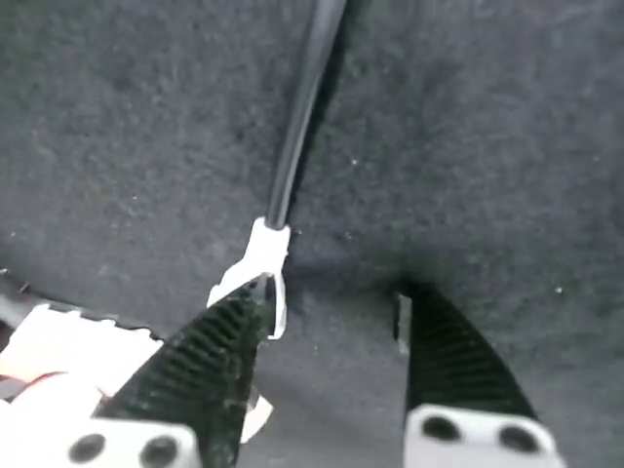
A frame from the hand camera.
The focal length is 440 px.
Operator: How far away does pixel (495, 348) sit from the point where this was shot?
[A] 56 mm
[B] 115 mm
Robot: [B]
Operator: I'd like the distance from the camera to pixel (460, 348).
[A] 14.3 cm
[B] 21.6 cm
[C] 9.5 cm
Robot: [C]
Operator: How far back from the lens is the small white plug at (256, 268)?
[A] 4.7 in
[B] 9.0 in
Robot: [A]
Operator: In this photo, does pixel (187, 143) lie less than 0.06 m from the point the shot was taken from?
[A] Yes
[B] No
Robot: [B]
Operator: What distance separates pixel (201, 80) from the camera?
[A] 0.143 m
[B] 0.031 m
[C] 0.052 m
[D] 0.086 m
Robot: [D]
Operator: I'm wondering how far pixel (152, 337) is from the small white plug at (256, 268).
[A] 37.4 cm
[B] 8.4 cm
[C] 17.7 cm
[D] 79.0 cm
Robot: [B]
